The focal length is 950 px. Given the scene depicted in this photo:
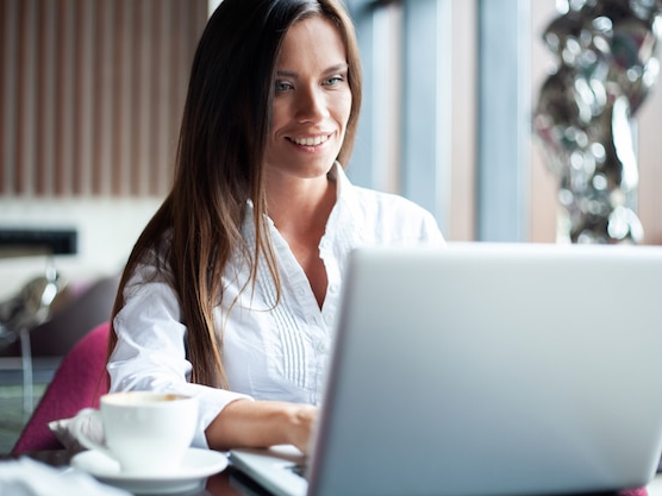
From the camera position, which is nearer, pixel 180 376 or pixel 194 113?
pixel 180 376

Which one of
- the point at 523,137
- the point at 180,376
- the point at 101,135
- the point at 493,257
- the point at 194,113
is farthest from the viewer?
the point at 101,135

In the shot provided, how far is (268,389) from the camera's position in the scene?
137 centimetres

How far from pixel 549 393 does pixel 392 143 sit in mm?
5849

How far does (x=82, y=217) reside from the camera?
7.82 m

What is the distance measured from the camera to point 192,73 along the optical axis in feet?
4.70

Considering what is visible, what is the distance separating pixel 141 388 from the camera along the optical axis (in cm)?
113

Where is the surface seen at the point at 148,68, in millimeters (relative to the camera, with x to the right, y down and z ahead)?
(-1516, -1491, 7869)

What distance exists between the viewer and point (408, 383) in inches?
28.0

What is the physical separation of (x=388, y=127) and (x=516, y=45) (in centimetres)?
155

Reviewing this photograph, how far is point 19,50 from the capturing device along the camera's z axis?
295 inches

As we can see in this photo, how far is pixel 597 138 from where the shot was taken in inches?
86.0

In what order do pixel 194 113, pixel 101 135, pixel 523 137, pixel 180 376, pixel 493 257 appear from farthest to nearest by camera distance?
pixel 101 135
pixel 523 137
pixel 194 113
pixel 180 376
pixel 493 257

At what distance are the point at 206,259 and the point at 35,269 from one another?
6.86 meters

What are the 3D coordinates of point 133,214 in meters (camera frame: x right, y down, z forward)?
(-1.65, -0.28, 7.95)

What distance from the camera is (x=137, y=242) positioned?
1403 millimetres

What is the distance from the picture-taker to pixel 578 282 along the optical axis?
29.0 inches

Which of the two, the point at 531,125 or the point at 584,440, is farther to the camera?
the point at 531,125

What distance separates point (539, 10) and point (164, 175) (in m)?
3.92

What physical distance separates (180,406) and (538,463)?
308 millimetres

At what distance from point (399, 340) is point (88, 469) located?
1.07 feet

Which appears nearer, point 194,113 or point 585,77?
point 194,113

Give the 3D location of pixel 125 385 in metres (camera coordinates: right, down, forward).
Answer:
(-0.25, 0.17, 1.14)
